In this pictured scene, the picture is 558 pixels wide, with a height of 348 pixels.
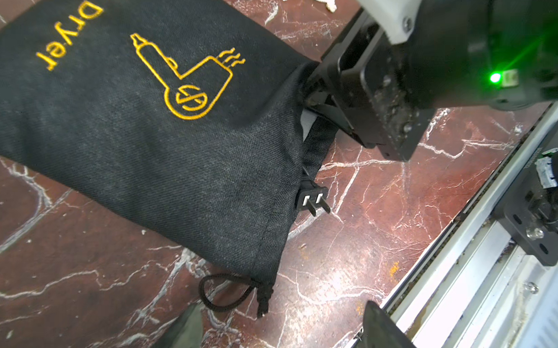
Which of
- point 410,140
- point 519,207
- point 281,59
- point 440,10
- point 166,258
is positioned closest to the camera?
point 440,10

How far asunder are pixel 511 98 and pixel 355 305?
0.540ft

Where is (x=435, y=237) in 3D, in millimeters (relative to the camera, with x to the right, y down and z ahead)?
(153, 59, 220)

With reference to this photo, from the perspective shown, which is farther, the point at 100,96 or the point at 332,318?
the point at 332,318

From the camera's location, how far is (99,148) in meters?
0.151

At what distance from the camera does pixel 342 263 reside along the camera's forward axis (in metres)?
0.195

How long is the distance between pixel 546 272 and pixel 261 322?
29.1cm

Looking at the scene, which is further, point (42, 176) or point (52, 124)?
point (42, 176)

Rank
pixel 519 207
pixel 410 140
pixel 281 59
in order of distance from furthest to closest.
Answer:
pixel 519 207 → pixel 281 59 → pixel 410 140

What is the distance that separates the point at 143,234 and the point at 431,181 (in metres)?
0.275

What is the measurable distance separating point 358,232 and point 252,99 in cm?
14.2

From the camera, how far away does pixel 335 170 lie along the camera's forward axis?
0.727 feet

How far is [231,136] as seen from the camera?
0.159m

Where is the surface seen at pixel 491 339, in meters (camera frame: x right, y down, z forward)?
(0.187, 0.137, 0.193)

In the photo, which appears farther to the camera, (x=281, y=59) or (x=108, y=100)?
(x=281, y=59)

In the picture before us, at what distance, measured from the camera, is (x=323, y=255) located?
0.194 meters

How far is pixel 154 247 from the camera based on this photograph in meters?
0.172

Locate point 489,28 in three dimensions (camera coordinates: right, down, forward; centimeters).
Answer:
(8.3, -5.4, 9.0)

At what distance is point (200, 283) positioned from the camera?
16.9cm

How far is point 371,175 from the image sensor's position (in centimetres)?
22.7

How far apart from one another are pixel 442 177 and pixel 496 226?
0.239 feet

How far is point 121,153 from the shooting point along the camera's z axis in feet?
0.503

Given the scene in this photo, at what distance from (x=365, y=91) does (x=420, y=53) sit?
3.2 cm
